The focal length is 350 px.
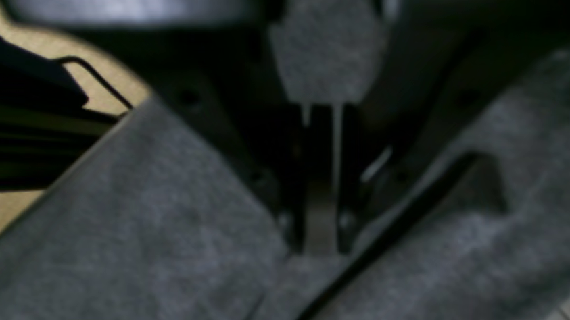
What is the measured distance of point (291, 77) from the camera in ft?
0.499

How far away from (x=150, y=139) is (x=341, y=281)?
105 millimetres

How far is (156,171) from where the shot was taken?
162 mm

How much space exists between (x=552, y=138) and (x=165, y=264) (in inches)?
6.76

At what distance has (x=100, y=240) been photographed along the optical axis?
0.167 metres

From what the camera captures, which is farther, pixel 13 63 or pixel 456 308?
pixel 13 63

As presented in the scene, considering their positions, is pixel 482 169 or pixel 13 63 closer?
pixel 482 169

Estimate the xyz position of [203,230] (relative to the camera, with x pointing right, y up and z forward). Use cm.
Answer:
(-3.7, -3.3, 16.1)

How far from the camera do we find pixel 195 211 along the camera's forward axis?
0.529 ft

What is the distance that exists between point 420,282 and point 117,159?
13.9 centimetres

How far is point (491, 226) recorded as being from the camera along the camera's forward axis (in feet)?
0.427

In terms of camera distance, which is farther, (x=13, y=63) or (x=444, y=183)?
(x=13, y=63)

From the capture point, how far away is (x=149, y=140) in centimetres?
16.2

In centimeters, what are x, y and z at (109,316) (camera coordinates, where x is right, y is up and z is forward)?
(-7.8, -7.1, 16.8)

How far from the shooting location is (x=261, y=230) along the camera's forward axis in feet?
0.517

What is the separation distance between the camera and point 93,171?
0.543 ft

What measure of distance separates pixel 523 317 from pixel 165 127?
17.0 cm

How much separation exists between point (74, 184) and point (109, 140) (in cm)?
2.5

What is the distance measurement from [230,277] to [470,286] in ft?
0.343

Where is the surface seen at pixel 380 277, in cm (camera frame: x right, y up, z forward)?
(4.0, -5.1, 14.1)

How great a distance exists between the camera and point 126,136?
0.163 meters
